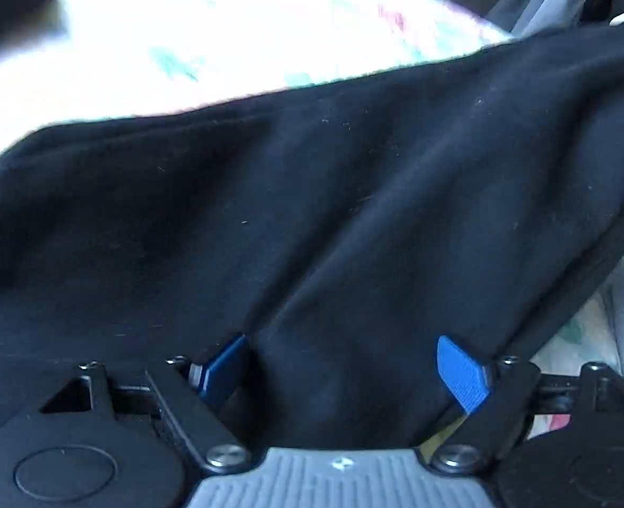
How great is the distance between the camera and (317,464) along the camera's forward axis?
0.195 ft

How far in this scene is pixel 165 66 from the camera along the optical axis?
278mm

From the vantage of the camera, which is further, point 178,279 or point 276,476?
point 178,279

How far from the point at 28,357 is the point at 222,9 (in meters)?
0.38

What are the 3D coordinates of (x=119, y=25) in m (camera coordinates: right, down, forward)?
(-0.181, -0.209, 0.295)

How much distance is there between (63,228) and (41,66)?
0.657 ft

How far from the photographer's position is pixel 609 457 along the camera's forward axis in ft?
0.16

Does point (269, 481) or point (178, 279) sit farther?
point (178, 279)

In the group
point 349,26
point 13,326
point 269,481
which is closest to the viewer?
point 269,481

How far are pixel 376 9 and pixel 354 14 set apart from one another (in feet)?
0.23

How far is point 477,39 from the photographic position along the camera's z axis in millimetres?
594

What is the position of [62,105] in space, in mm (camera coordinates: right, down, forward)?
(-175, -102, 224)

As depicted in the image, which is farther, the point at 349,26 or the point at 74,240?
the point at 349,26

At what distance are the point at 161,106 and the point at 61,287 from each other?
15.6 cm

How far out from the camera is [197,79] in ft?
0.92

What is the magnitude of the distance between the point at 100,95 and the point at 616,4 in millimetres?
1224

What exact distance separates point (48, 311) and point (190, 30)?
0.29m

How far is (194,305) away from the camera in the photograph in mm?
166

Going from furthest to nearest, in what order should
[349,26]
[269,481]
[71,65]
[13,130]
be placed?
[349,26] → [71,65] → [13,130] → [269,481]

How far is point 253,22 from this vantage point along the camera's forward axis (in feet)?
1.18

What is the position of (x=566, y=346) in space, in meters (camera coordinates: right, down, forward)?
(0.195, 0.072, 0.257)

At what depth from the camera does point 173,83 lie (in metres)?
0.27

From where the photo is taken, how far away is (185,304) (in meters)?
0.17
